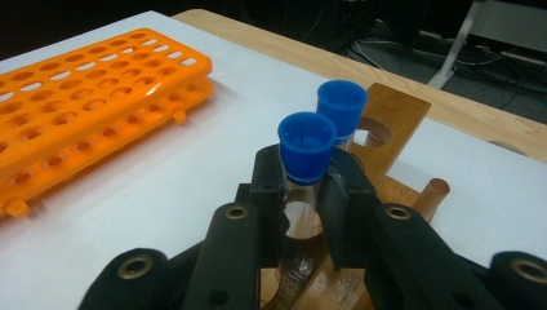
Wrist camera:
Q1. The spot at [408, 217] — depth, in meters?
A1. 0.07 meters

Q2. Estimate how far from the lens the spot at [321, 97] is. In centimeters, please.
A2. 8 centimeters

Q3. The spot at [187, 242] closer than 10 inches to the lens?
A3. yes

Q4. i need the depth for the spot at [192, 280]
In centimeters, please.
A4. 5 centimeters

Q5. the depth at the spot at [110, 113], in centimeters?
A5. 22 centimeters

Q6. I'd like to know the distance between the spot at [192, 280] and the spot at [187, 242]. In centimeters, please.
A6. 15 centimeters

